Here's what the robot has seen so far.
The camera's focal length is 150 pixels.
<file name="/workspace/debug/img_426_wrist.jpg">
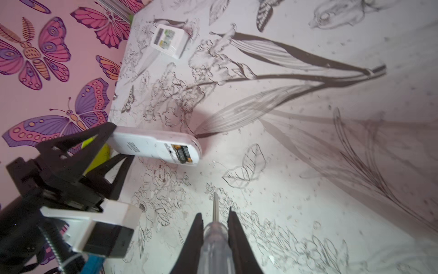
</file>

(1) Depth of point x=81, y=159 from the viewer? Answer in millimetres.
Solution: It's about 174 mm away.
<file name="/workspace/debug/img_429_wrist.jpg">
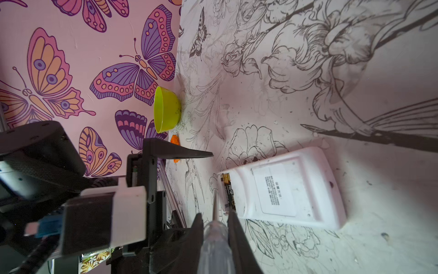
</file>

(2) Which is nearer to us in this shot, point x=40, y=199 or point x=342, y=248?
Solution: Point x=342, y=248 is closer to the camera.
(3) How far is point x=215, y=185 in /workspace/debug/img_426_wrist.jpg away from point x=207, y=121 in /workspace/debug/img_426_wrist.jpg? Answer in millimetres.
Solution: Around 93 mm, point to point.
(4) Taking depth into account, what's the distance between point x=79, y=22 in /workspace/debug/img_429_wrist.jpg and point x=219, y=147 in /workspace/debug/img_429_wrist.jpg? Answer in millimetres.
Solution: I'd say 431 mm.
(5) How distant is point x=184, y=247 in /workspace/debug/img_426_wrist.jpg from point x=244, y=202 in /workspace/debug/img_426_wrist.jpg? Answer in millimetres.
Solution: Roughly 140 mm.
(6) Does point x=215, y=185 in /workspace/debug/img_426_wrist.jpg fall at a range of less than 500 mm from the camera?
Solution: yes
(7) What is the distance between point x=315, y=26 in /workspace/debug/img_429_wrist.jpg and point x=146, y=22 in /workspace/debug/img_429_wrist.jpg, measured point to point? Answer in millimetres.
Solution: The distance is about 446 mm.
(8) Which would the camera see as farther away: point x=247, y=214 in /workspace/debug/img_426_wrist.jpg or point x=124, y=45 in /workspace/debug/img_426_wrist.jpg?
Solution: Point x=124, y=45 in /workspace/debug/img_426_wrist.jpg.
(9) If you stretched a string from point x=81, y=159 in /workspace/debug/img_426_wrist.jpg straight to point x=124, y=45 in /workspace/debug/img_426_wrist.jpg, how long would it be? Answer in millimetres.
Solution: I'd say 595 mm.
